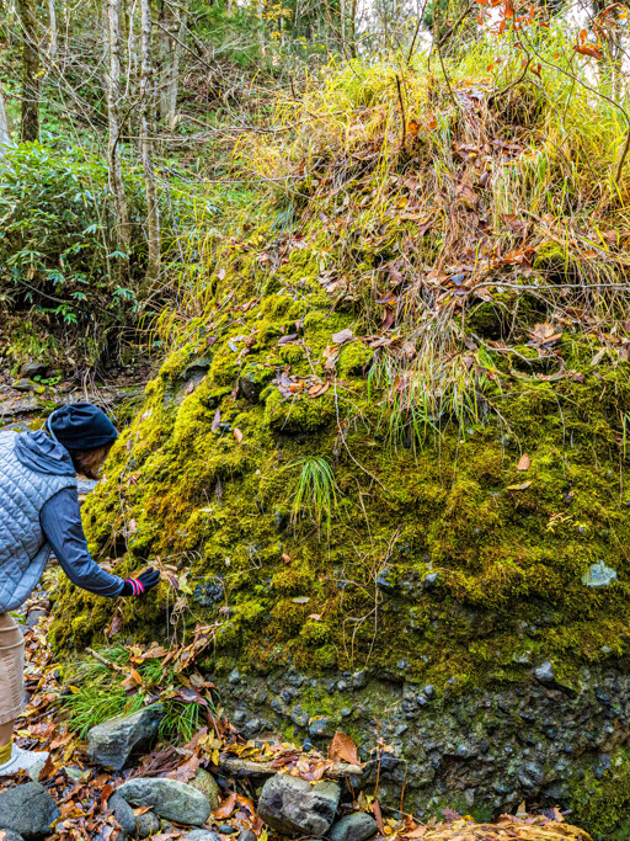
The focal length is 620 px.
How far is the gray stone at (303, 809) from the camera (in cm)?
255.1
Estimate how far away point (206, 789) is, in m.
2.71
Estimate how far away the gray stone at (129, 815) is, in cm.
253.7
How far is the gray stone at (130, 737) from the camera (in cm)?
280.3
